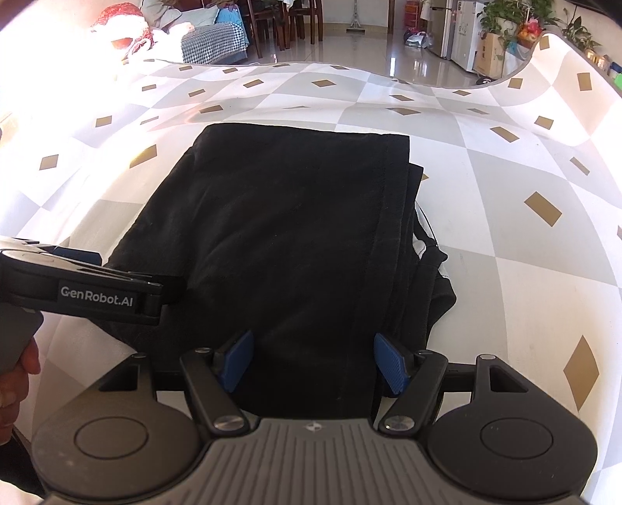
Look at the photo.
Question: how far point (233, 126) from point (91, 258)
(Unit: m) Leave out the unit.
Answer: 0.177

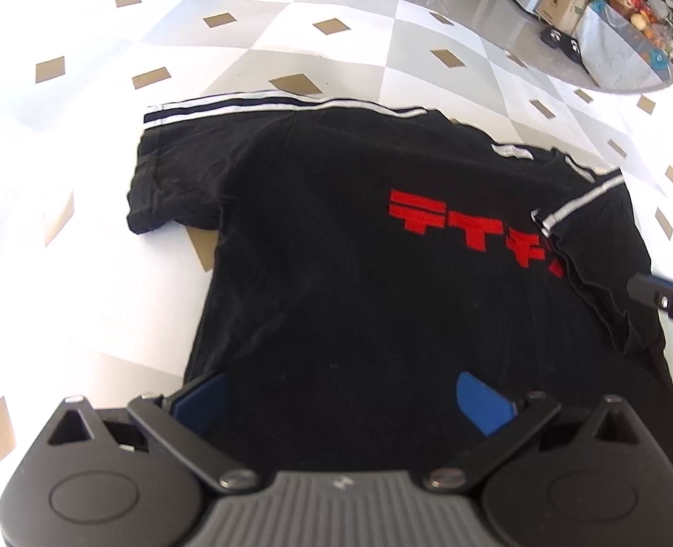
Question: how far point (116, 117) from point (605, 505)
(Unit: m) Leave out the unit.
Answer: 0.396

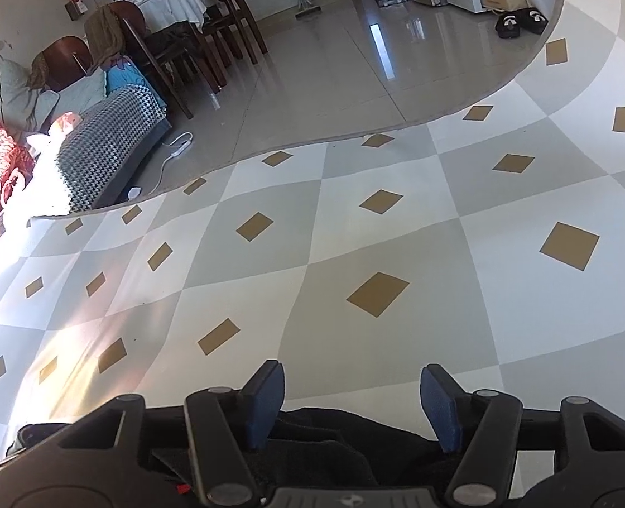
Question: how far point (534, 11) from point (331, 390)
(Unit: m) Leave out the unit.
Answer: 1.899

